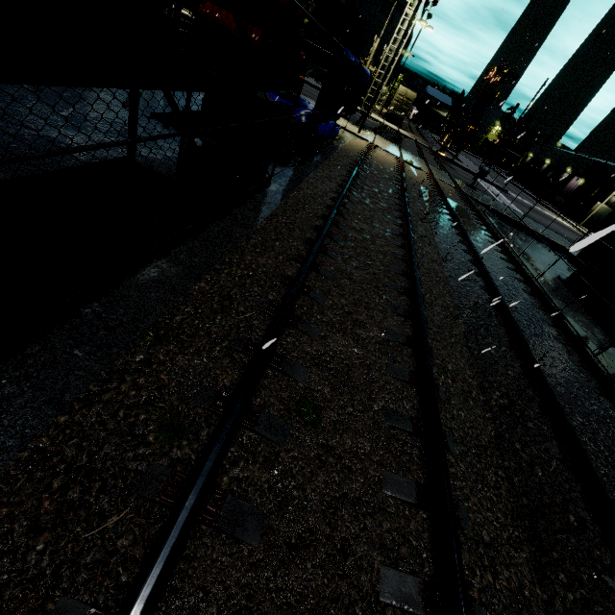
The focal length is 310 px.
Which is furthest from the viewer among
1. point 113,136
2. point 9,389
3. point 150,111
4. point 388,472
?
point 150,111

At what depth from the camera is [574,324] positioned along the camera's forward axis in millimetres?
9422

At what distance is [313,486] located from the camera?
2613 mm

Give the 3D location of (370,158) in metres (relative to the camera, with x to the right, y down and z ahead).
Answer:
(3.14, -7.45, 15.33)

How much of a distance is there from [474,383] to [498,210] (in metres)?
20.1

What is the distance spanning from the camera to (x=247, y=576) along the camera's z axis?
2.02 metres

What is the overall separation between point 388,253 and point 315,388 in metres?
4.67

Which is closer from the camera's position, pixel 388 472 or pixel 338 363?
pixel 388 472

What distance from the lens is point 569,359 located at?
684 centimetres

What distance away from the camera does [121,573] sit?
179 centimetres

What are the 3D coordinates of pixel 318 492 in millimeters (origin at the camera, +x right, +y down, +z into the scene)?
(93, 1560, 2594)

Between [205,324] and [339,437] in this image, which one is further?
[205,324]

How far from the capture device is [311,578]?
215 cm

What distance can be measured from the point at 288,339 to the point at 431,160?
30832 millimetres

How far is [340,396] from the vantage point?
11.3 feet

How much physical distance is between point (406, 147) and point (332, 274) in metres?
29.7

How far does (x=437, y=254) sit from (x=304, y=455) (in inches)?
304

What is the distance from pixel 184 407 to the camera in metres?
2.65

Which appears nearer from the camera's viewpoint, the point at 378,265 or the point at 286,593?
the point at 286,593

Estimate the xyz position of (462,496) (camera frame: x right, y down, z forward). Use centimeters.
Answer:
(157, 192, 312)

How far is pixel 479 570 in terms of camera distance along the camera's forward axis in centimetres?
265

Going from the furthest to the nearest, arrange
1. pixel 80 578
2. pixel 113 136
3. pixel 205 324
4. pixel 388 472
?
1. pixel 113 136
2. pixel 205 324
3. pixel 388 472
4. pixel 80 578

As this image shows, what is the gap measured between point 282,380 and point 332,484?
1088 millimetres
